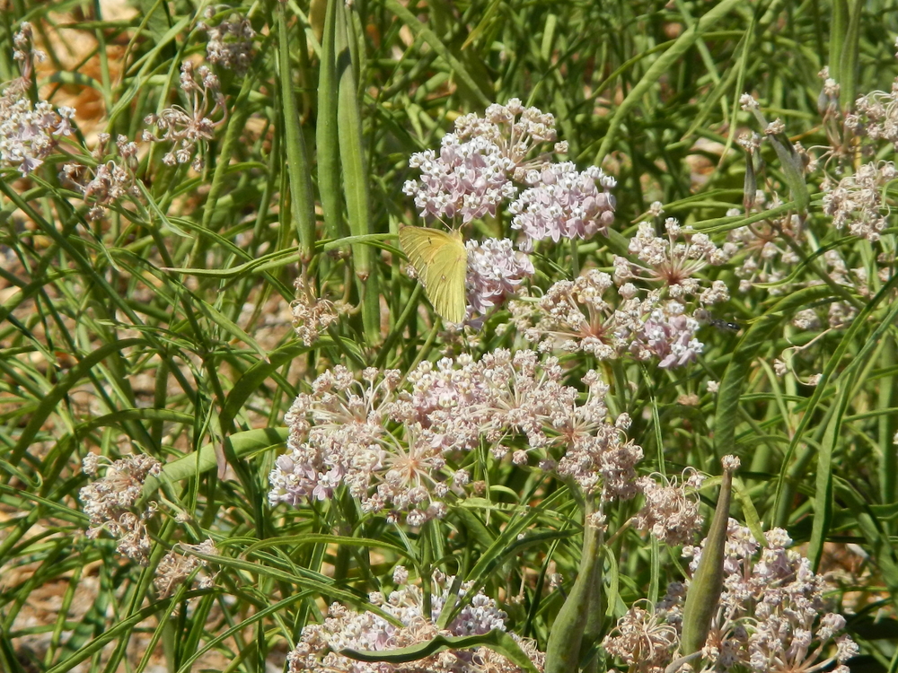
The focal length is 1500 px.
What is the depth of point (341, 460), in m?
0.442
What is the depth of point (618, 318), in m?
0.450
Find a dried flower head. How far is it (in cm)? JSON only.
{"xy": [192, 119], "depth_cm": 55.1}
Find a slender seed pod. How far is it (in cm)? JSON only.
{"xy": [708, 571], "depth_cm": 41.1}
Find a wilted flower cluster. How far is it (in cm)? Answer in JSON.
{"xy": [444, 431], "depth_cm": 43.9}
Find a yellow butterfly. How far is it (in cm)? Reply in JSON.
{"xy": [438, 267], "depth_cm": 48.0}
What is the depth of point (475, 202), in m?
0.476
